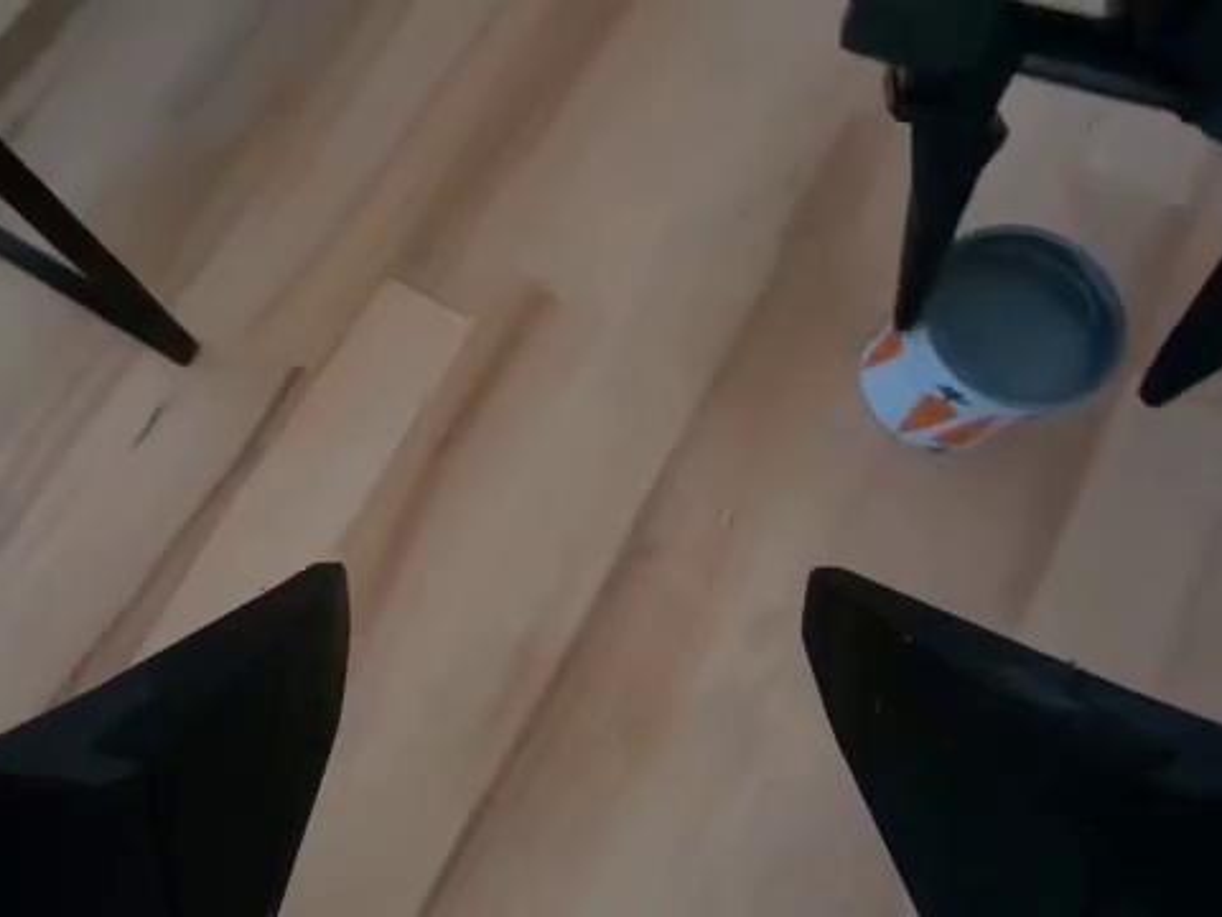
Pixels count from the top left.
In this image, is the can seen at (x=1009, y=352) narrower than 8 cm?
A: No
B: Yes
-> B
